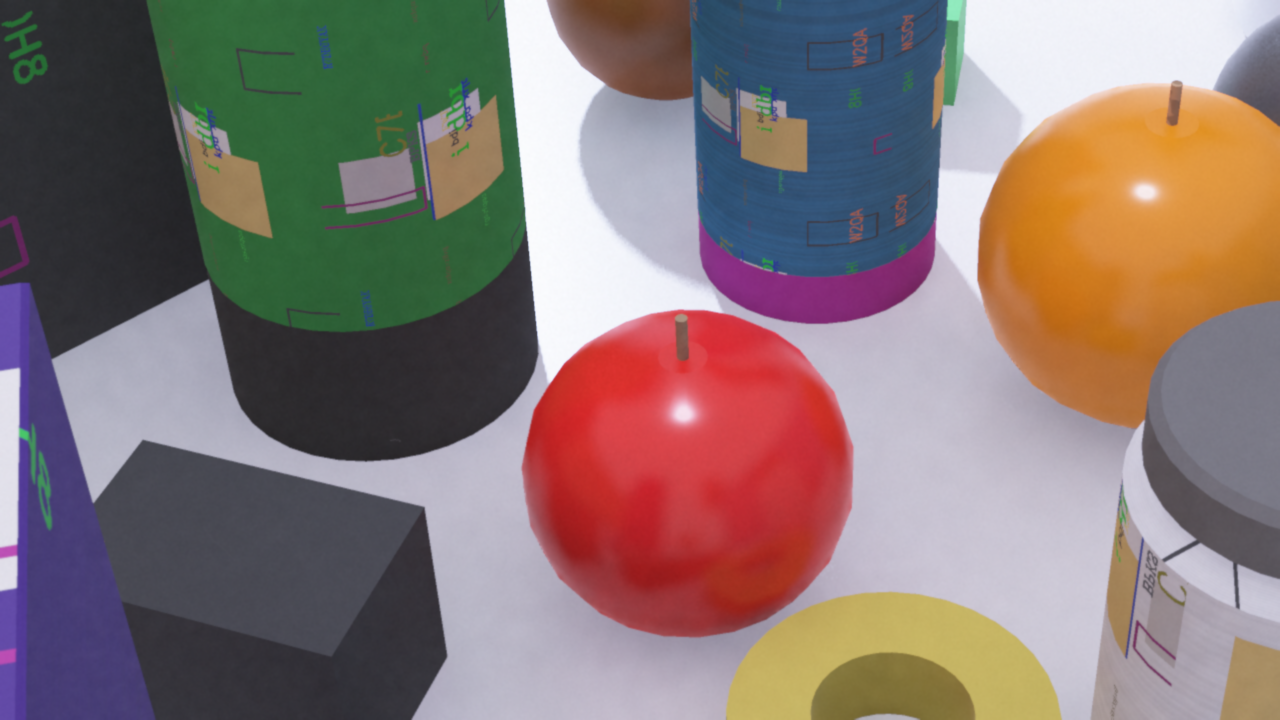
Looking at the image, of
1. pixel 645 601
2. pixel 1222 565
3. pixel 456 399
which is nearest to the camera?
pixel 1222 565

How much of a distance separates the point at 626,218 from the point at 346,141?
0.138m

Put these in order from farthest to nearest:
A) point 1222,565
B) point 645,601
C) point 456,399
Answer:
point 456,399
point 645,601
point 1222,565

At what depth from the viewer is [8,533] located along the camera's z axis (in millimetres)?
221

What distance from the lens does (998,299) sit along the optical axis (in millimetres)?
503

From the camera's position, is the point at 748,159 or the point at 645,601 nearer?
the point at 645,601

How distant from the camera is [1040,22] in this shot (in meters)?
0.656

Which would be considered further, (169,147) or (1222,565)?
(169,147)

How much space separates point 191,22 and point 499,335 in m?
0.109

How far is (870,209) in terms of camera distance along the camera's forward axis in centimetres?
53.7

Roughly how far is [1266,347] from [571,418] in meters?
0.138

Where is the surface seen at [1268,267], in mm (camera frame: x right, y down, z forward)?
(133, -20, 477)

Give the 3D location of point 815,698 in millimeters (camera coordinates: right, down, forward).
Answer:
(35, 67, 446)

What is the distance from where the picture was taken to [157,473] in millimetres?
462

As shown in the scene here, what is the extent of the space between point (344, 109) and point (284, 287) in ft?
0.169

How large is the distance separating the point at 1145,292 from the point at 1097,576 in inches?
2.49

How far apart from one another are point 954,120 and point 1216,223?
15.5 cm

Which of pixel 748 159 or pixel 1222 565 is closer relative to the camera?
pixel 1222 565

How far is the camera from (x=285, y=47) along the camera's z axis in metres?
0.453

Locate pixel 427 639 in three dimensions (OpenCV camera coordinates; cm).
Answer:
(-4.4, 5.8, 46.8)

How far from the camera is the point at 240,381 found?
1.751ft

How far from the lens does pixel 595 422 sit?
448 mm

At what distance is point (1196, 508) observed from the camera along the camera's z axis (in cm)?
36.9
